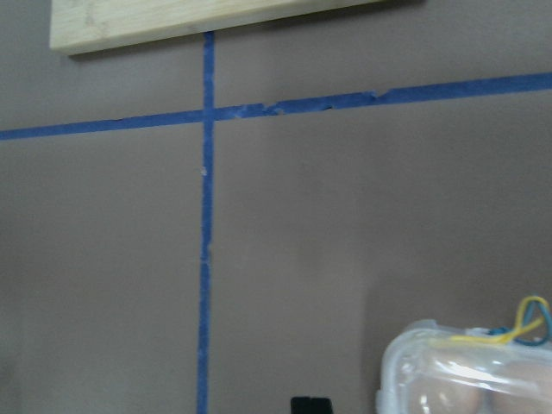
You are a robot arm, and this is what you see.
Operator: distance camera the spot at (350, 172)
No need to be exact.
Robot: From the lens, the spot at (350, 172) is about 11 inches away.
Operator: Which is the closer of the two, the spot at (461, 316) or the spot at (147, 274)?
Robot: Of the two, the spot at (461, 316) and the spot at (147, 274), the one nearest the camera is the spot at (461, 316).
Operator: how far away is the spot at (184, 386) from the camera in this shot
No need to be exact.
Robot: The spot at (184, 386) appears at a camera distance of 13 inches.
Operator: Estimate the distance from the camera to the spot at (203, 52). No need to be exact.
Robot: The spot at (203, 52) is at a depth of 13 inches.
Operator: What's the depth of the spot at (129, 61) in this frame? No need to be exact.
Robot: The range from the camera to the spot at (129, 61) is 14 inches.
Operator: Judging from the image, how far is the spot at (113, 351) from the spot at (184, 386)? No need to be exact.
Robot: The vector from the spot at (113, 351) to the spot at (184, 386) has a length of 3 inches.
Operator: Tell me the distance from the viewpoint to the spot at (113, 351). No need to be exact.
Robot: In this image, the depth of the spot at (113, 351) is roughly 14 inches.
Operator: Report the point-to-point distance between the spot at (203, 52) and the spot at (129, 61). No need to be exact.
Robot: The Euclidean distance from the spot at (203, 52) to the spot at (129, 61) measures 3 inches.
